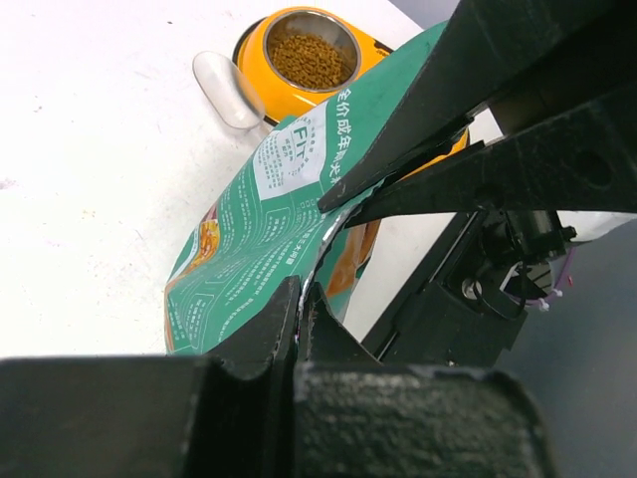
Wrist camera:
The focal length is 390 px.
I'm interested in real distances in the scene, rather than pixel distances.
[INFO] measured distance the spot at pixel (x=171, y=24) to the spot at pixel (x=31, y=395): 0.642 metres
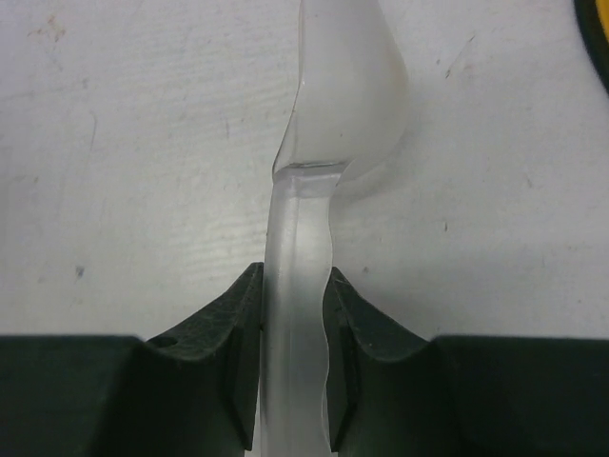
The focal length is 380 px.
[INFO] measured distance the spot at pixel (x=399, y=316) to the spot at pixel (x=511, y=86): 0.110 metres
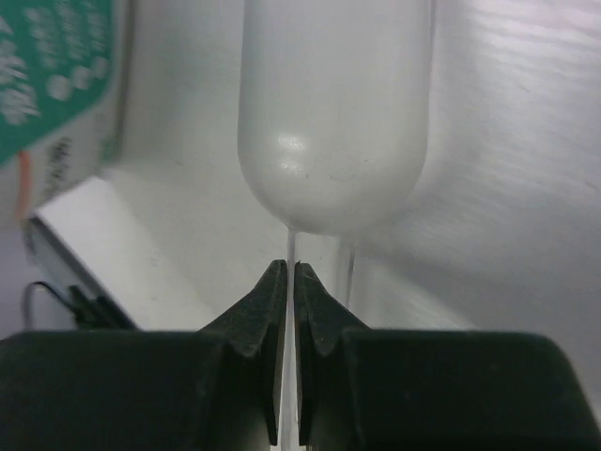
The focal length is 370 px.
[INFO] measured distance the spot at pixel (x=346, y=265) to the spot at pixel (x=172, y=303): 0.197 metres
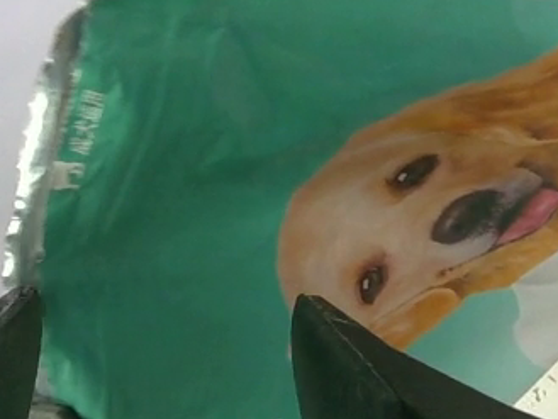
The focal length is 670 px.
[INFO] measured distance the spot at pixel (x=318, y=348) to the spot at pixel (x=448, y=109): 0.083 metres
